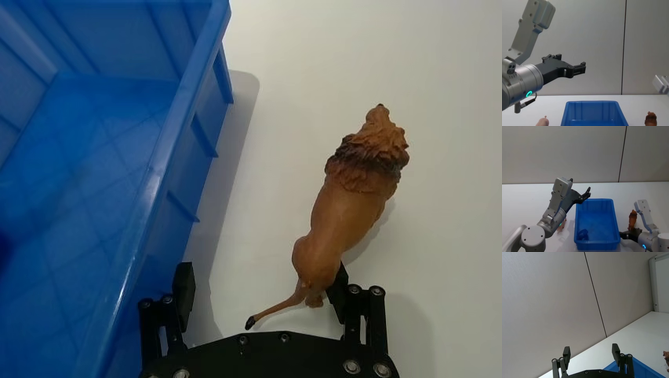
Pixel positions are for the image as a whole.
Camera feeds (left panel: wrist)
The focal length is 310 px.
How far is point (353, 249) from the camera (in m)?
0.190
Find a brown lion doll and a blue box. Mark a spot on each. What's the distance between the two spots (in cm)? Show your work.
Brown lion doll: at (353, 197), depth ≈ 14.8 cm
Blue box: at (161, 189), depth ≈ 14.3 cm
Gap in the image plane ≈ 9.1 cm
Depth gap = 14.8 - 14.3 = 0.5 cm
Straight-line distance = √(gap in the image plane² + depth gap²) = √(9.1² + 0.5²) = 9.1 cm
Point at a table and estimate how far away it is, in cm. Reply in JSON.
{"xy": [299, 94], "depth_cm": 23.8}
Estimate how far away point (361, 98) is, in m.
0.228
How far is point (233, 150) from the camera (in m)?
0.227
